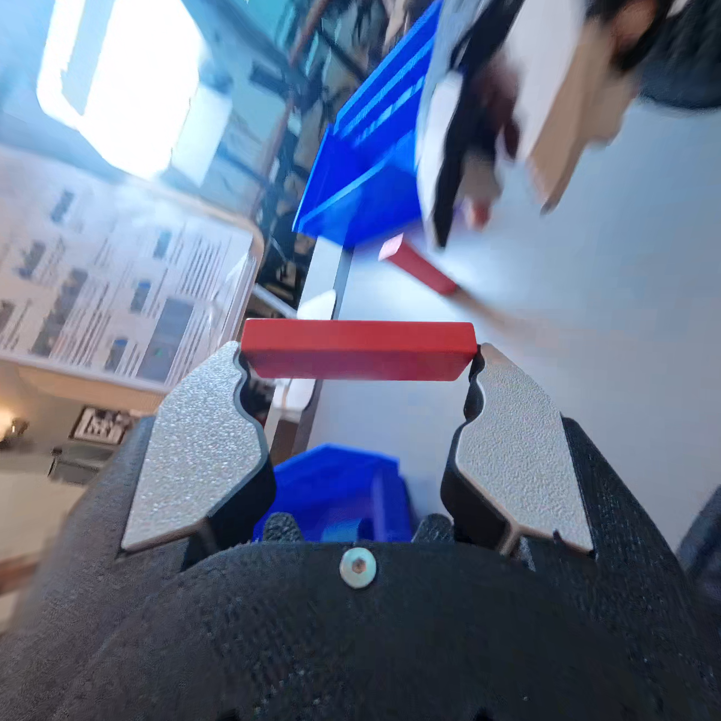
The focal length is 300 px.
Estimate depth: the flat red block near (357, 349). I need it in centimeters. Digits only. 11.6
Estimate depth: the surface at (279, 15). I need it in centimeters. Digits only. 467.7
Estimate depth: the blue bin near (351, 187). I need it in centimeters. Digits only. 40.0
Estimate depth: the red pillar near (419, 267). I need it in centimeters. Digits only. 30.6
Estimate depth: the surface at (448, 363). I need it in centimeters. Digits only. 12.4
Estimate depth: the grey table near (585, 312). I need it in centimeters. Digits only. 22.7
